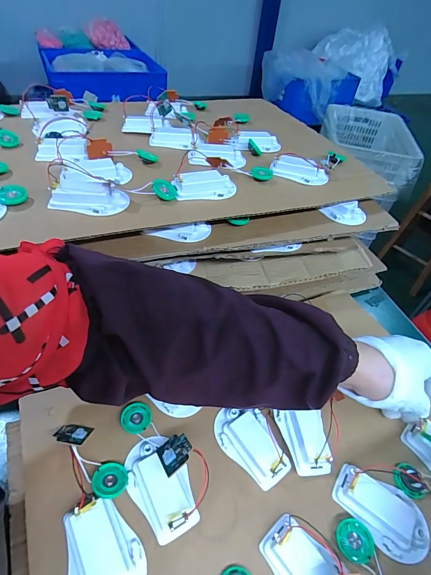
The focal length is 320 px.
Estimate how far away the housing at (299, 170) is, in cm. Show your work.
Opposite edges: (271, 163), (328, 180)
Real span ≈ 8.1 cm
Span in the image = √((328 − 271)² + (180 − 163)²) = 59 px
Depth = focal length × real span ÷ span in the image = 320 × 8.1 ÷ 59 = 43.9 cm
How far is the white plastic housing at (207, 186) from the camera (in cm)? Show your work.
Opposite edges: (173, 185), (234, 184)
Real span ≈ 7.2 cm
Span in the image = √((234 − 173)² + (185 − 184)²) = 61 px
Depth = focal length × real span ÷ span in the image = 320 × 7.2 ÷ 61 = 37.8 cm
